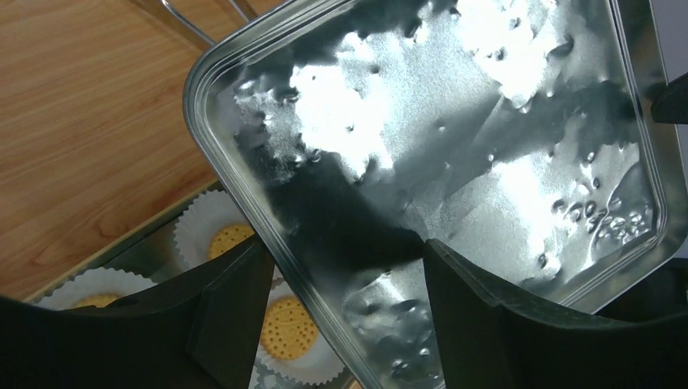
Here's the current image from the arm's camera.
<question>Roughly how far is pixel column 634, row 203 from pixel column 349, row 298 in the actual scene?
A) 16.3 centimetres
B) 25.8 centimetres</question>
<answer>A) 16.3 centimetres</answer>
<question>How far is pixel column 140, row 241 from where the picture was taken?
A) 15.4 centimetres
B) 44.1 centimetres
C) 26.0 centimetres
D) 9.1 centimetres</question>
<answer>C) 26.0 centimetres</answer>
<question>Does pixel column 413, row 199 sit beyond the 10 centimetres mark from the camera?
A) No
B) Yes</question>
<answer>B) Yes</answer>
